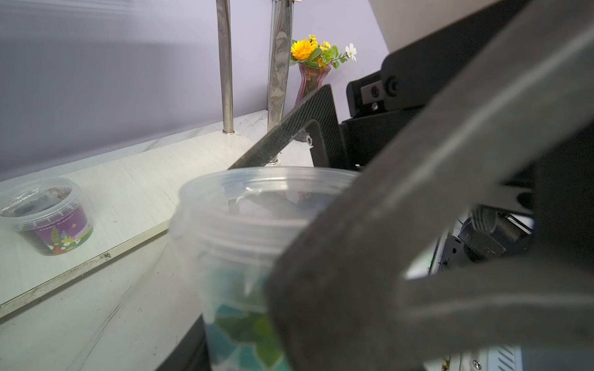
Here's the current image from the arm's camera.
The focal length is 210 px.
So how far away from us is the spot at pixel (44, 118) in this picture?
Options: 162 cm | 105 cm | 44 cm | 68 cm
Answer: 44 cm
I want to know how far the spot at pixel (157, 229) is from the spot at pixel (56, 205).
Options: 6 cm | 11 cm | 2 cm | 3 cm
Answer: 11 cm
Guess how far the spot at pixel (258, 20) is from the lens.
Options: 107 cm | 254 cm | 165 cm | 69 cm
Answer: 69 cm
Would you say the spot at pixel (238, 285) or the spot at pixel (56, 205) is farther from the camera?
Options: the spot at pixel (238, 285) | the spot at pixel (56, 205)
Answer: the spot at pixel (56, 205)
